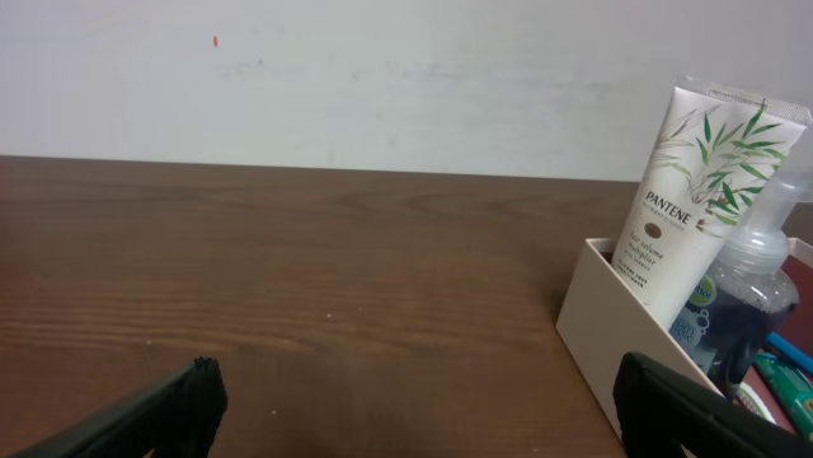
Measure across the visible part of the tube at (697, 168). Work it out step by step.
Physical size ≈ 12.7 cm
Endpoints: (622, 278), (749, 94)
Apparent size = √((749 - 622)² + (278 - 94)²) = 224 px
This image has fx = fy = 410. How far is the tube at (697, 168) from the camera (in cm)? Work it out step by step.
Distance from the camera = focal length · physical size / apparent size = 410 · 12.7 / 224 = 23.2 cm
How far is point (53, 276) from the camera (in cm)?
36.2
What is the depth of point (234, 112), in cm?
55.7
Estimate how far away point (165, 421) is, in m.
0.07
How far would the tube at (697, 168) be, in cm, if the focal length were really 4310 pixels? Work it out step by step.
Distance from the camera = focal length · physical size / apparent size = 4310 · 12.7 / 224 = 244.4 cm
